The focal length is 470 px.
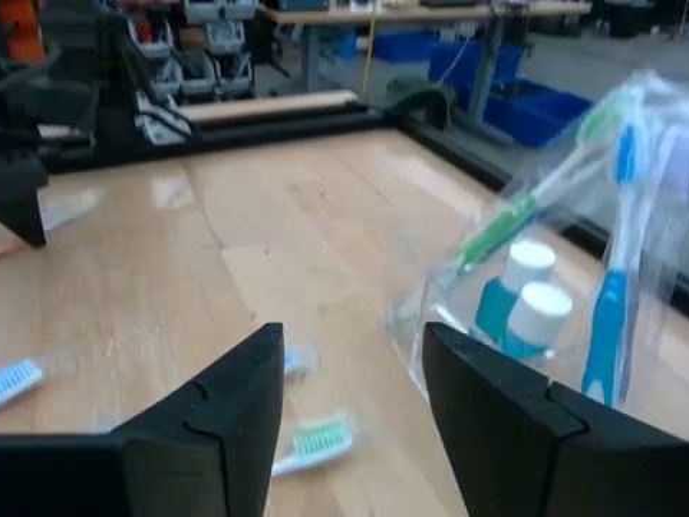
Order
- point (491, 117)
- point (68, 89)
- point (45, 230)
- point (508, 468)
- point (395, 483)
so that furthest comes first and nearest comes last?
1. point (491, 117)
2. point (45, 230)
3. point (68, 89)
4. point (395, 483)
5. point (508, 468)

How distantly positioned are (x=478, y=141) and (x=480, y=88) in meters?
0.326

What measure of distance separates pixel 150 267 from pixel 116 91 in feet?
0.768

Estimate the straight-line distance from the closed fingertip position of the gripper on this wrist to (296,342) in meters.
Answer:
0.210

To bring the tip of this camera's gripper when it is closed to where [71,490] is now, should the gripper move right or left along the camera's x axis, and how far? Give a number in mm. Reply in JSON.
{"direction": "left", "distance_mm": 23}

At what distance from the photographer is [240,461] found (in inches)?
2.57

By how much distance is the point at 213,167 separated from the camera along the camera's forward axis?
1.740ft

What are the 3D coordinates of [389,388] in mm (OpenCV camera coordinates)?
(27, 80, 288)

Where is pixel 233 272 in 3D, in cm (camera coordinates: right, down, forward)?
(-9.1, 1.1, 37.2)

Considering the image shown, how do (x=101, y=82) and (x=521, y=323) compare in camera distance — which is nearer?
(x=521, y=323)

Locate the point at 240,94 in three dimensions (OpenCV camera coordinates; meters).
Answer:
(-0.495, -0.778, 2.164)

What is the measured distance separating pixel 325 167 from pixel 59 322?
33.2 centimetres

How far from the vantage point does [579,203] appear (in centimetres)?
25.2

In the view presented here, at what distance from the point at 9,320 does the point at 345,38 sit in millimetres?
3785

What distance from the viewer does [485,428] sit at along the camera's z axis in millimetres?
78

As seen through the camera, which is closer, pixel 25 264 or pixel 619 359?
pixel 619 359

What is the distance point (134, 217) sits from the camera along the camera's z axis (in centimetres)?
43.1

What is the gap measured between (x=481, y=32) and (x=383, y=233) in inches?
121.50

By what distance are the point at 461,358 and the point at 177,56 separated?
219.6cm

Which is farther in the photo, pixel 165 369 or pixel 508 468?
pixel 165 369

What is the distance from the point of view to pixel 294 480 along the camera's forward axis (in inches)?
9.24

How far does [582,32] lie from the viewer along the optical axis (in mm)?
5149

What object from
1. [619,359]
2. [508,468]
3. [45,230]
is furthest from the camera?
[45,230]

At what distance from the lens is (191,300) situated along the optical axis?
1.114 feet

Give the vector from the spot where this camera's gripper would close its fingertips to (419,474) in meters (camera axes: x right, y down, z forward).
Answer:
(0.037, 0.094, 0.135)

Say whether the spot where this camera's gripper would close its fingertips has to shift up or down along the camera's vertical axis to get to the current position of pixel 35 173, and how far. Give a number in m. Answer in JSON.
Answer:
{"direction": "up", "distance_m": 0.079}

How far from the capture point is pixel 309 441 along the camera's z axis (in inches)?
9.55
